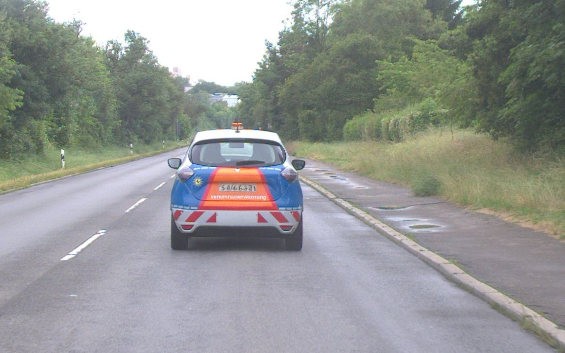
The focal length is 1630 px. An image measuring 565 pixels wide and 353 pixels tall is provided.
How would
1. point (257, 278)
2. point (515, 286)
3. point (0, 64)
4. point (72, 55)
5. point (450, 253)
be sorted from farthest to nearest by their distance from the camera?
point (72, 55) > point (0, 64) > point (450, 253) > point (257, 278) > point (515, 286)

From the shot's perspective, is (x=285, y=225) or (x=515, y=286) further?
(x=285, y=225)

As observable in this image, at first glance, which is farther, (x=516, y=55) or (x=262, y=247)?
(x=516, y=55)

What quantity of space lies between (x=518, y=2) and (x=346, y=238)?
70.7 feet

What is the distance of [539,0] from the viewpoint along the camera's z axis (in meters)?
35.7

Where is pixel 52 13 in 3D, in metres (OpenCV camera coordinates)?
(-10.64, -7.46, 74.83)

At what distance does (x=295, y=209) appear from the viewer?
19814 mm

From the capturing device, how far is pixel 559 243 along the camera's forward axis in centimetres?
2034

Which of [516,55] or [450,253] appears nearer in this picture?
[450,253]

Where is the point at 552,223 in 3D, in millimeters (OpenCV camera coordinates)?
(3886, 663, 23555)

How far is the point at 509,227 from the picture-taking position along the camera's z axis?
23.8m

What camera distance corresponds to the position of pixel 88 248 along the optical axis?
20600 mm

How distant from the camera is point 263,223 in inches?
779

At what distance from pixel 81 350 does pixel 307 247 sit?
349 inches

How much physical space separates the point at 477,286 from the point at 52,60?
60311 millimetres

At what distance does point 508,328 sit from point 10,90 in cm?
5106

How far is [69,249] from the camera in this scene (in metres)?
20.7

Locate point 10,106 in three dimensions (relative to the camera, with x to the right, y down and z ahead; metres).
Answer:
(-10.52, -2.71, 62.80)

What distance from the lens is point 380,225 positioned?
26.3 metres

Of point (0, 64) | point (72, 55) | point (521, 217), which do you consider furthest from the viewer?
point (72, 55)

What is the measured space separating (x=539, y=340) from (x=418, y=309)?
7.19 ft

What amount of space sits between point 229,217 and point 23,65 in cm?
4391

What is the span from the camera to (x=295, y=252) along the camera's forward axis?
790 inches
